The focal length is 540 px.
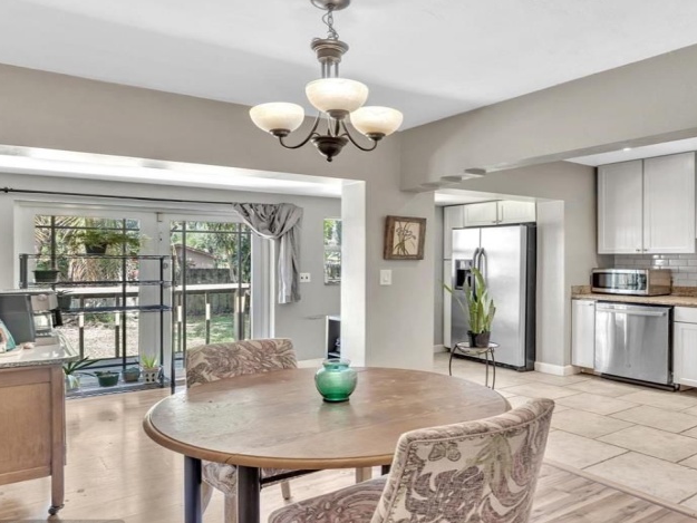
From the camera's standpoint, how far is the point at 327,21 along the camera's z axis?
6.83 ft

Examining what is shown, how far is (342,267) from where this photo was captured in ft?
13.1

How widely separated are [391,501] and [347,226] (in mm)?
2882

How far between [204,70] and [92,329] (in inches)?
144

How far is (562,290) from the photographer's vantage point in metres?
5.22

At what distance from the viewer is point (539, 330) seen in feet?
18.1

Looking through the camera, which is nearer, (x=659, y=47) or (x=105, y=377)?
(x=659, y=47)

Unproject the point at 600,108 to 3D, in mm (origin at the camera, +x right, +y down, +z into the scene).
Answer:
(1253, -761, 2575)

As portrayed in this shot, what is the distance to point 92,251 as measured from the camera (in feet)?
17.1

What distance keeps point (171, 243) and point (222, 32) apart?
150 inches

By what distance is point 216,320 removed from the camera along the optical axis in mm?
6093

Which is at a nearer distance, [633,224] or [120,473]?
[120,473]

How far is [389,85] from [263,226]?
134 inches

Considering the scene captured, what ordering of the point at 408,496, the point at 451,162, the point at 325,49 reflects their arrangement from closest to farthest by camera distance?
the point at 408,496 < the point at 325,49 < the point at 451,162

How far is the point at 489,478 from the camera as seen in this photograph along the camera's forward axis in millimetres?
1163

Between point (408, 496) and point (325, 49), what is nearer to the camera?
point (408, 496)

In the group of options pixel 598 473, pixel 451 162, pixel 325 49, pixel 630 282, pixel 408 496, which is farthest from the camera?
pixel 630 282

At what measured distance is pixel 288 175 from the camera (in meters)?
3.54

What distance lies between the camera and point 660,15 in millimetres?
1933

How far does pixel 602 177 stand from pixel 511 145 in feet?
9.34

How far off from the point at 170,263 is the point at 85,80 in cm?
290

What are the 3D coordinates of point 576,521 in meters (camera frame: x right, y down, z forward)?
(1.03, 1.18, 2.34)

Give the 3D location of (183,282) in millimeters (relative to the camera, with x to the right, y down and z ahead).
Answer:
(-1660, 217, 5706)
